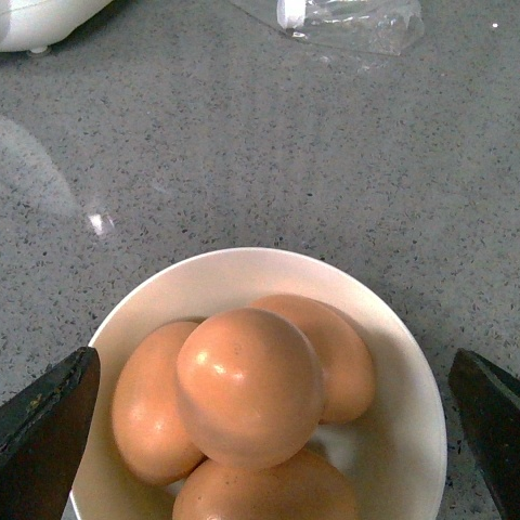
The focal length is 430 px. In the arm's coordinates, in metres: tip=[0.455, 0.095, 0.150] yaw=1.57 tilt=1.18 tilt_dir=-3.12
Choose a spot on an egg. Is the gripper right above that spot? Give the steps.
Egg: pixel (250, 389)
Where the gripper would land: (267, 368)
Offset right in the picture ≈ -0.004 m
Offset up in the picture ≈ -0.004 m
Picture right, in the arm's axes = (cos(yaw), sin(yaw)) = (cos(1.57), sin(1.57)) = (0.001, 1.000)
Picture up, in the arm's axes = (-sin(yaw), cos(yaw)) = (-1.000, 0.001)
Move = offset right · picture right + offset up · picture up = -0.004 · (0.001, 1.000) + (-0.004) · (-1.000, 0.001) = (0.004, -0.004) m
New position = tip + move = (0.455, 0.095) + (0.004, -0.004) = (0.459, 0.091) m
Length of the move = √(0.004² + (-0.004)²) = 0.006 m
Lined up (within 0.02 m)? 0.006 < 0.02, so yes
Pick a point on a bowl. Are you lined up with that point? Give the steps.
Bowl: pixel (410, 470)
Where the gripper would land: (267, 368)
Offset right in the picture ≈ 0.045 m
Offset up in the picture ≈ -0.013 m
Picture right, in the arm's axes = (cos(yaw), sin(yaw)) = (cos(1.57), sin(1.57)) = (0.001, 1.000)
Picture up, in the arm's axes = (-sin(yaw), cos(yaw)) = (-1.000, 0.001)
Move = offset right · picture right + offset up · picture up = 0.045 · (0.001, 1.000) + (-0.013) · (-1.000, 0.001) = (0.013, 0.045) m
New position = tip + move = (0.455, 0.095) + (0.013, 0.045) = (0.468, 0.140) m
Length of the move = √(0.013² + 0.045²) = 0.047 m
Lined up (within 0.02 m)? 0.047 ≥ 0.02, so no
